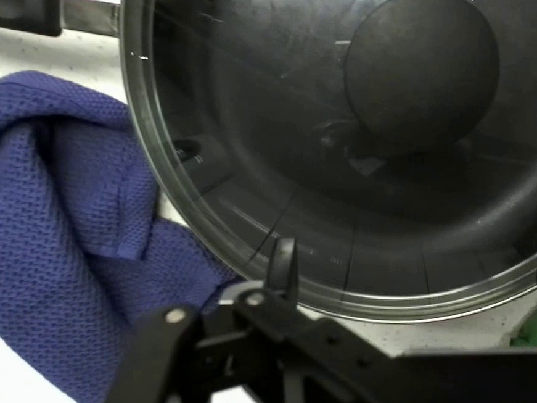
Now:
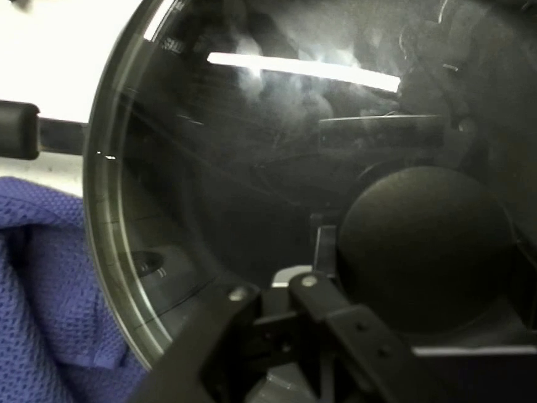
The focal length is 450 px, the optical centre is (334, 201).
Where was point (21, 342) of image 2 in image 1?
[51, 226]
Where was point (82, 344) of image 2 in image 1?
[106, 236]
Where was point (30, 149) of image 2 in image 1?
[54, 24]
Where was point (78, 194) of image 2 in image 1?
[99, 89]
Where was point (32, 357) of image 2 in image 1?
[62, 241]
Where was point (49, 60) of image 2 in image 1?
out of view
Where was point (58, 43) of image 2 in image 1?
out of view
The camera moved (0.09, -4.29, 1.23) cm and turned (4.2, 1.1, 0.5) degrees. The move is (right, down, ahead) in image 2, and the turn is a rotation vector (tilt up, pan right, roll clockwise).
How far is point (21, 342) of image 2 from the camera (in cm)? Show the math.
Match in image 1: (51, 226)
Lens distortion: small
Corrected for the turn = (51, 226) rotated by (-4.2, -1.1, -0.5) degrees = (37, 262)
Disparity in y = 262 - 342 = -80 px
Pixels from centre = 262 - 201 = 61 px
Depth = (focal length * move down - pixels from centre * move ahead) / disparity = (450 * (-4.29) - 61 * 1.23) / (-80) = (-1930.5 - 75.03) / (-80) = -2005.53 / (-80) = 25.1 cm
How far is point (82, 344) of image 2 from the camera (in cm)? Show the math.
Match in image 1: (106, 236)
Lens distortion: small
Corrected for the turn = (106, 236) rotated by (-4.2, -1.1, -0.5) degrees = (93, 272)
Disparity in y = 272 - 344 = -72 px
Pixels from centre = 272 - 201 = 71 px
Depth = (focal length * move down - pixels from centre * move ahead) / disparity = (450 * (-4.29) - 71 * 1.23) / (-72) = (-1930.5 - 87.33) / (-72) = -2017.83 / (-72) = 28.0 cm
